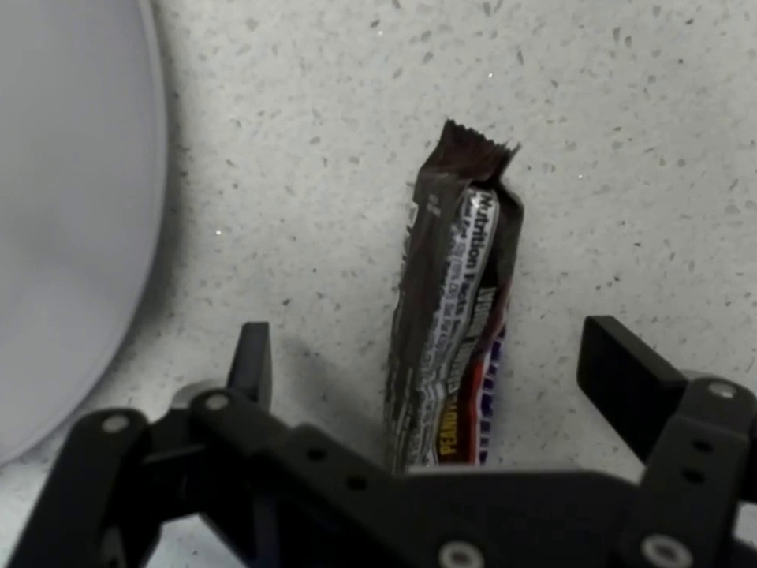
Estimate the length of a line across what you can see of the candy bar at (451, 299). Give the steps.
Physical span ≈ 3.0 cm
Edge pixels: (399, 292), (507, 308)
Apparent span = sqrt((507 - 399)^2 + (308 - 292)^2) = 109 px
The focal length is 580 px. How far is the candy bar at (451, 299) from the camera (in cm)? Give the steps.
Distance = focal length * physical span / apparent span = 580 * 3.0 / 109 = 16.0 cm
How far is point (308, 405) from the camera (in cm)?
19.5
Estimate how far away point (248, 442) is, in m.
0.10
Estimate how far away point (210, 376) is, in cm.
19.2
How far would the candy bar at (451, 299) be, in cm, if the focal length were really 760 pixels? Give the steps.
Distance = focal length * physical span / apparent span = 760 * 3.0 / 109 = 20.9 cm
